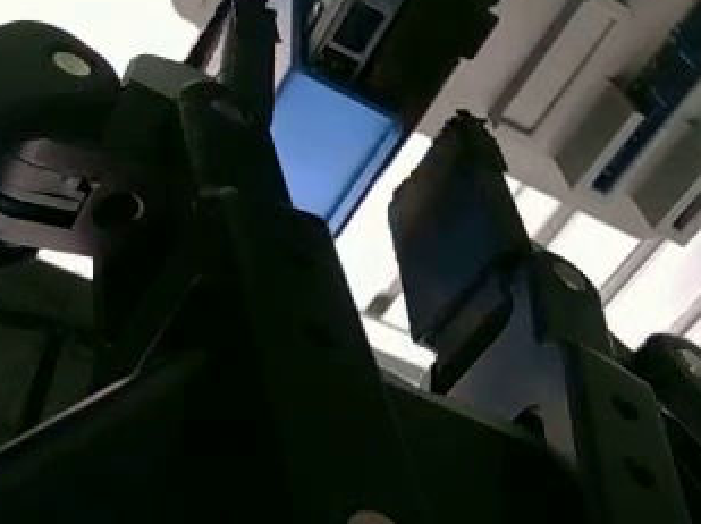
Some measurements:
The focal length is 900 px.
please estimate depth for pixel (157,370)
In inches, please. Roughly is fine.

It's 3 in away.

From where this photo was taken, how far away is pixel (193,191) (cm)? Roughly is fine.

Around 10 cm.

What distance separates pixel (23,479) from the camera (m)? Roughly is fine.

0.07 m from the camera.

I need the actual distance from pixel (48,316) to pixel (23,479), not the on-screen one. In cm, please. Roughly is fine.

About 134 cm.

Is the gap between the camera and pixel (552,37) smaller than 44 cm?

Yes

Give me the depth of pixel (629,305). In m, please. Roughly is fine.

Somewhere near 0.39 m.

